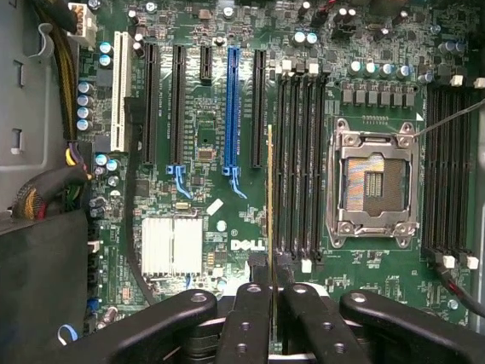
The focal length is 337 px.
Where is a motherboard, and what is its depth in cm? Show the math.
Position in the image: (203, 66)
Edge pixels: (94, 158), (475, 158)
Size in pixels = 475 - 94 = 381 px
Actual size ≈ 30.4 cm
Distance from the camera = focal length · actual size / size in pixels = 337 · 30.4 / 381 = 26.9 cm
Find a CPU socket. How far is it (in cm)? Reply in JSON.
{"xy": [372, 181], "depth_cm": 27.0}
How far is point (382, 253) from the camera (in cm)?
27.3
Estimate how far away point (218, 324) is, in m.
0.098
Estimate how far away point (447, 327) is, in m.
0.085
